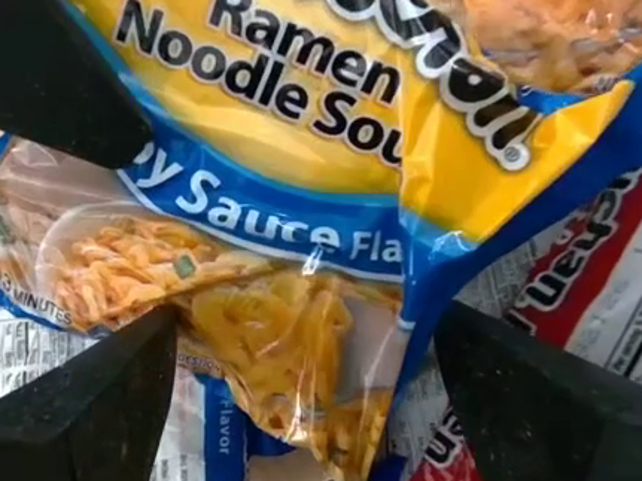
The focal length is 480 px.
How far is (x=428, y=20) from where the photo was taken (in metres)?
0.084

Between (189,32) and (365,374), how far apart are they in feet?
0.243

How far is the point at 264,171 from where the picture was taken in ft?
0.305

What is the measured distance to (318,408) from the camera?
9.7 cm

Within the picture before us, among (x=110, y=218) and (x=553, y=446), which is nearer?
(x=553, y=446)

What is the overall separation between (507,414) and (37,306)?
99 mm

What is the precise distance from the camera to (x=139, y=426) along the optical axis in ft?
0.250

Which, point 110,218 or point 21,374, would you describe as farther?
point 21,374

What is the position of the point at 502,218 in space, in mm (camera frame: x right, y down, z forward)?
(29, -4, 82)

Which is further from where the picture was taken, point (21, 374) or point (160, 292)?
point (21, 374)

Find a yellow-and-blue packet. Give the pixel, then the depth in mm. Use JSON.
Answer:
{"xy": [291, 298], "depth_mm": 95}

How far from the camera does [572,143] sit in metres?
0.077

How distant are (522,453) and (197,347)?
0.062 meters

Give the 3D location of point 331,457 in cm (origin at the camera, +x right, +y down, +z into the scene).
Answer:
(0.2, 4.5, 9.9)

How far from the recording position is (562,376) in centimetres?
7.4

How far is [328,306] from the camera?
0.310 ft

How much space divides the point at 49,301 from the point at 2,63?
0.174 ft

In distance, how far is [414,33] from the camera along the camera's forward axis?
0.084 metres
